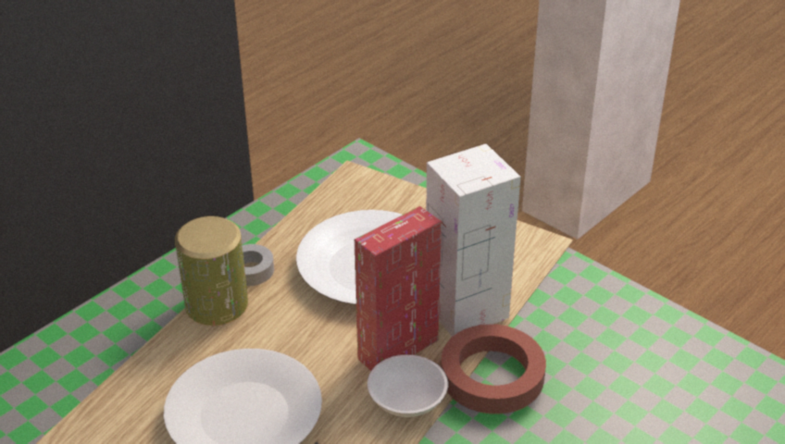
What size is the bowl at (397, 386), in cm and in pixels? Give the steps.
True span ≈ 8.4 cm
Opposite edges: (367, 386), (446, 386)
Span in pixels = 446 - 367 = 79 px
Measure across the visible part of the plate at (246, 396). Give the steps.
True span ≈ 16.3 cm
Opposite edges: (168, 396), (320, 396)
Span in pixels = 320 - 168 = 152 px
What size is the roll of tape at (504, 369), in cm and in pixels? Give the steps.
True span ≈ 11.2 cm
Opposite edges: (441, 363), (545, 374)
Span in pixels = sqrt((545 - 441)^2 + (374 - 363)^2) = 105 px
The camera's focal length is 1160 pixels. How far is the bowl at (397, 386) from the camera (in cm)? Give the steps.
Distance = focal length * true span / span in pixels = 1160 * 8.4 / 79 = 123.3 cm
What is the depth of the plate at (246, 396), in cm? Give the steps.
Distance = focal length * true span / span in pixels = 1160 * 16.3 / 152 = 124.4 cm
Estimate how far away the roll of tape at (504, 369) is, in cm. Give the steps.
Distance = focal length * true span / span in pixels = 1160 * 11.2 / 105 = 123.7 cm
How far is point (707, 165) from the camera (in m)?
2.934
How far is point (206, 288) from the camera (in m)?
1.302
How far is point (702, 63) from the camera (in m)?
3.331
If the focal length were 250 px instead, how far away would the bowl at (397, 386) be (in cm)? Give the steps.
Distance = focal length * true span / span in pixels = 250 * 8.4 / 79 = 26.6 cm
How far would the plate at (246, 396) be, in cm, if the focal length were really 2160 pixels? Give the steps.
Distance = focal length * true span / span in pixels = 2160 * 16.3 / 152 = 231.6 cm
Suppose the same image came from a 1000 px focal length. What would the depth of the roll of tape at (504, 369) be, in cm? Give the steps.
Distance = focal length * true span / span in pixels = 1000 * 11.2 / 105 = 106.7 cm
